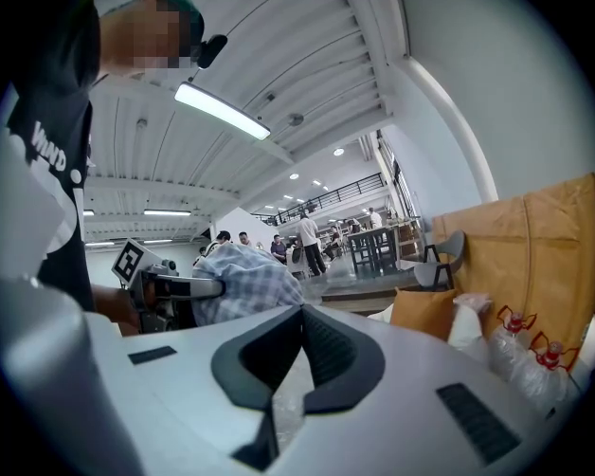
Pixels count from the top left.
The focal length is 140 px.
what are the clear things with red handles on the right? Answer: large plastic bottles or jugs
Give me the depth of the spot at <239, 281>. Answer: Approximately 18cm
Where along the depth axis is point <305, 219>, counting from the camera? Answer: Approximately 356cm
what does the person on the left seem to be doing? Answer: handling checkered fabric with a gripper
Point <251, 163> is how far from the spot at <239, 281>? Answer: Approximately 301cm
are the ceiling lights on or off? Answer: on
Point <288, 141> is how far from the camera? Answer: Approximately 226cm
